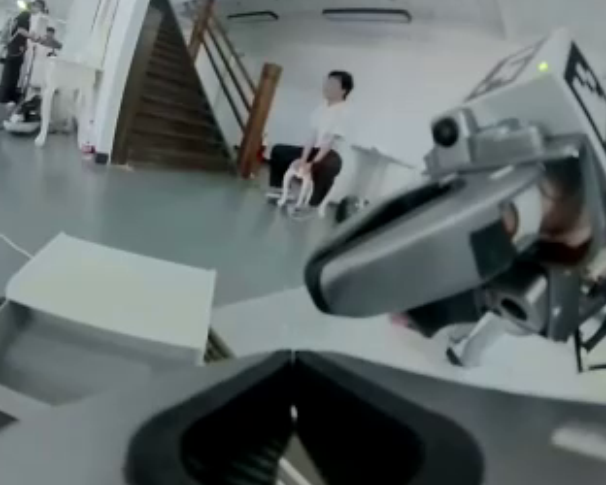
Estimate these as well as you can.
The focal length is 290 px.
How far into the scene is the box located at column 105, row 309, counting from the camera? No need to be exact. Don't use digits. thirty-one centimetres
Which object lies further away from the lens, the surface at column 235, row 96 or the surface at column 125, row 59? the surface at column 235, row 96
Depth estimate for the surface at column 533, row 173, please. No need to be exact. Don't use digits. eleven centimetres
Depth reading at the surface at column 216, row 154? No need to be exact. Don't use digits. three hundred twenty-five centimetres
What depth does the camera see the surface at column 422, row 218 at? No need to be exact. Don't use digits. eleven centimetres
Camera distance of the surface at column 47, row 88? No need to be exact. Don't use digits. one hundred seventy-two centimetres
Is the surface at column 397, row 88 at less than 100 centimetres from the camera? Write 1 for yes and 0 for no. 0
